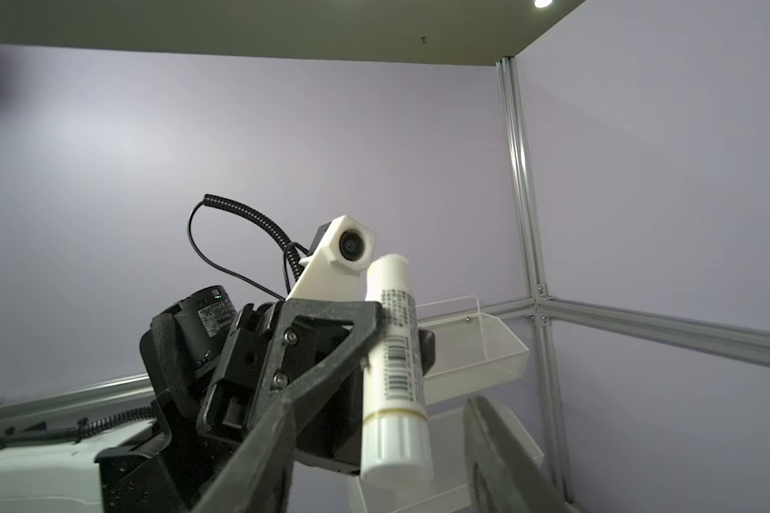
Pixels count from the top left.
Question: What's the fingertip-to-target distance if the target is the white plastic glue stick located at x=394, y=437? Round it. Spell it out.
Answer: four centimetres

